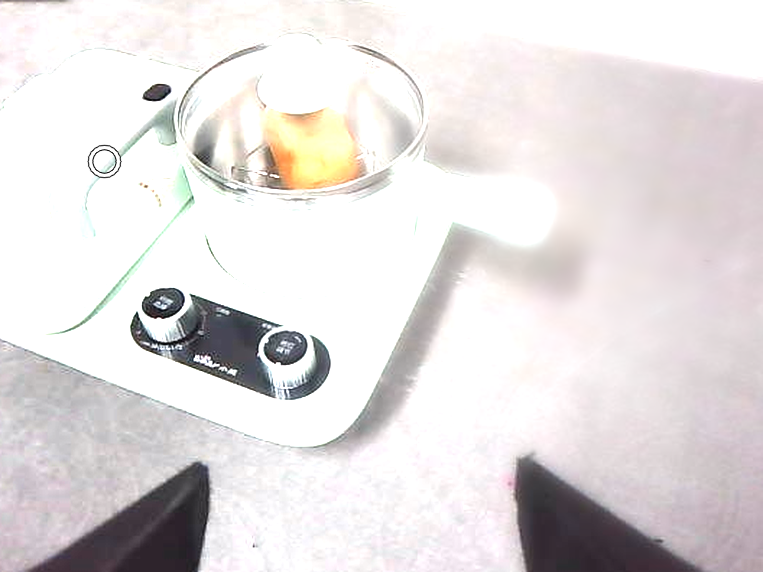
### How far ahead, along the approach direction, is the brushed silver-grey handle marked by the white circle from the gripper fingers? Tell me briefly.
312 millimetres along the approach axis.

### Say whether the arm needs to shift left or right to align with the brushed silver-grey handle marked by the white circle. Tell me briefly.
Left, that's it.

